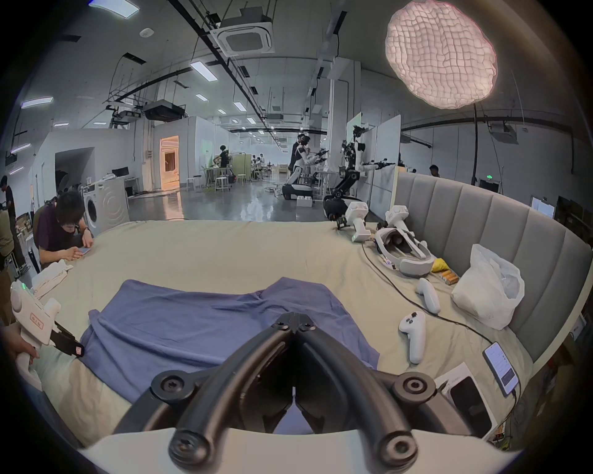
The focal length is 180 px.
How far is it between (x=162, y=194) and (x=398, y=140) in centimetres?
664.9

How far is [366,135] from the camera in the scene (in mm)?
3153

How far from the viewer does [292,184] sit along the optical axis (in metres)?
3.912

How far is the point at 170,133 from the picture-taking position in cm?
489.9

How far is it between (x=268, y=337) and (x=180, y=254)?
667 mm

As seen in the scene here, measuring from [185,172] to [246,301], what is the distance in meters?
7.187

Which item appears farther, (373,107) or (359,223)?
(373,107)

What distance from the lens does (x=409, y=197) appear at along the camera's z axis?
0.821 meters

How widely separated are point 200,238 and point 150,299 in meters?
0.423

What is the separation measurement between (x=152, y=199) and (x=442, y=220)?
6.546m

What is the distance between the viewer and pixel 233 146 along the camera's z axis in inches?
240.44

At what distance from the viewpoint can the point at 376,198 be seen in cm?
297.9

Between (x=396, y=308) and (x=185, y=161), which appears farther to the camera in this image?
(x=185, y=161)

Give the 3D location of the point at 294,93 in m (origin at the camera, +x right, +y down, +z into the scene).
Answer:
(-0.090, -5.795, 5.488)

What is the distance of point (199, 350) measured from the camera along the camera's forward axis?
10.14 inches

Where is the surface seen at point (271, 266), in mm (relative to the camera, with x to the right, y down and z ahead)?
(-81, 95, 564)

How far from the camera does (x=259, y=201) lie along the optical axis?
3.815 meters

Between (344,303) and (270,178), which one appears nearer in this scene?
(344,303)

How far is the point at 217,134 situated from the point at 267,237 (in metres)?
7.180

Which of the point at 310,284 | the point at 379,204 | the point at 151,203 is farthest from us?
the point at 151,203

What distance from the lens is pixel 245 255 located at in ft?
2.023

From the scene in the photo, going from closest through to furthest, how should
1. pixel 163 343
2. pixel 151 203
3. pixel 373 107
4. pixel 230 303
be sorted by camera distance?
pixel 163 343 → pixel 230 303 → pixel 151 203 → pixel 373 107

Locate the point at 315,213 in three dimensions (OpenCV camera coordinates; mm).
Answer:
(326, -429, 3065)
